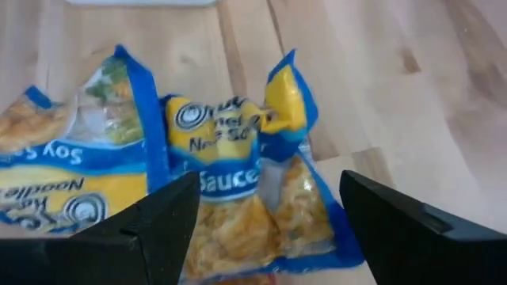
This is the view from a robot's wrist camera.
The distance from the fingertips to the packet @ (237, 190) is 1.9 cm.
